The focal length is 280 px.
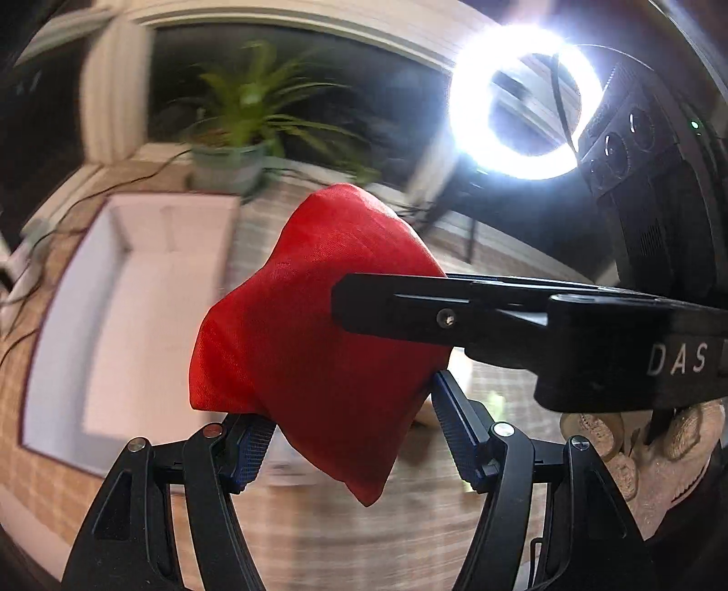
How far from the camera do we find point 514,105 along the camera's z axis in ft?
1.176

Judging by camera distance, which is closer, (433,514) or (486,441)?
(486,441)

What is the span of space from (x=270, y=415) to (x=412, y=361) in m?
0.054

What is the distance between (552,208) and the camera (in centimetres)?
59.0

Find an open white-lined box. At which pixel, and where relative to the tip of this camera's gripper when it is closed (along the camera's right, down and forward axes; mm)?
[128,318], offset (-275, -16, 119)

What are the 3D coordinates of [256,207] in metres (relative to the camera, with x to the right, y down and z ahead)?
(-0.173, -0.161, 0.434)

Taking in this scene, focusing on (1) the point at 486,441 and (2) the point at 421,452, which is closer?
(1) the point at 486,441

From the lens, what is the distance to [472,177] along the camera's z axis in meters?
0.409

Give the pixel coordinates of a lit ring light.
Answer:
(523, 100)

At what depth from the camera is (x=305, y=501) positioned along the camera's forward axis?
0.219m

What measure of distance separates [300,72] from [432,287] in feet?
1.676

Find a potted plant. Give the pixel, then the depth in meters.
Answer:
(237,150), 0.271 meters

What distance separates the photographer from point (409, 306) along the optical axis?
2.64 inches

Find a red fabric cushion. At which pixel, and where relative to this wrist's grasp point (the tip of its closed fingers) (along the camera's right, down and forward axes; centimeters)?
(314, 328), offset (-1.3, -2.7, -4.6)

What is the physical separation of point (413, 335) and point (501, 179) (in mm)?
641

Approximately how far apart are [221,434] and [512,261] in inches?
29.18

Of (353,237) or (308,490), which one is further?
(308,490)

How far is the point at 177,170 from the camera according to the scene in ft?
1.395

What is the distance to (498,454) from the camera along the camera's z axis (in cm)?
6.4

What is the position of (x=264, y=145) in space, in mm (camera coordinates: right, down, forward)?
(-139, -232, 350)

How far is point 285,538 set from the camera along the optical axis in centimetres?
18.7
